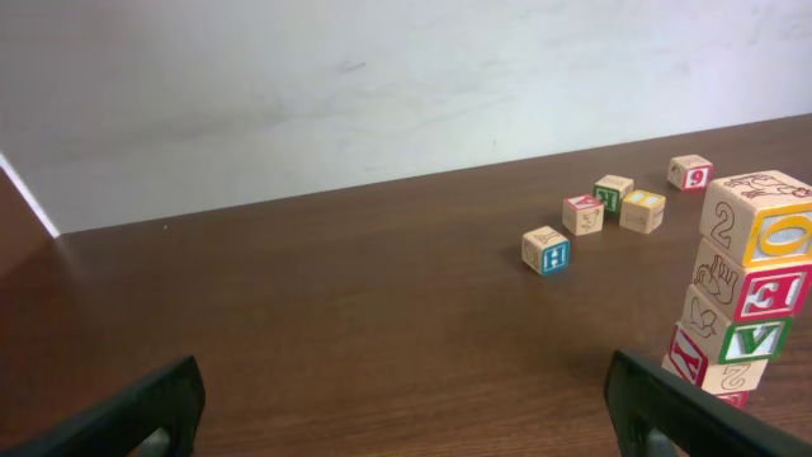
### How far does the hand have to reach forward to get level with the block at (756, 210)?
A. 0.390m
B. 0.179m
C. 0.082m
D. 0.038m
C.

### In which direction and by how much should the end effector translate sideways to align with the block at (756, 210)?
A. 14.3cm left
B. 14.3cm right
B.

